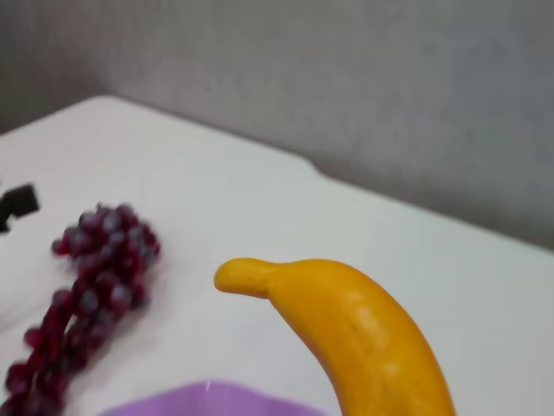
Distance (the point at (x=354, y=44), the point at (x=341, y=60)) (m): 0.025
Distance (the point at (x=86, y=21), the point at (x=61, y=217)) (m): 0.411
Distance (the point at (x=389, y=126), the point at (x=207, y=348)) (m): 0.317
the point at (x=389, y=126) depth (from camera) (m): 0.585
